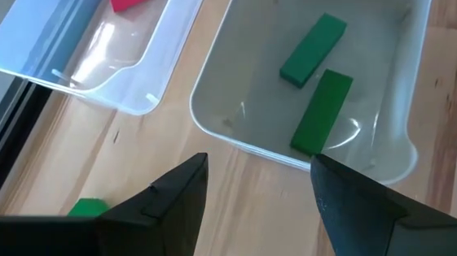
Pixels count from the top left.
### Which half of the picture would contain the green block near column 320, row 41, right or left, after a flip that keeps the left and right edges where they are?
right

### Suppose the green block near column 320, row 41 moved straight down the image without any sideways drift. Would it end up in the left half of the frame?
no

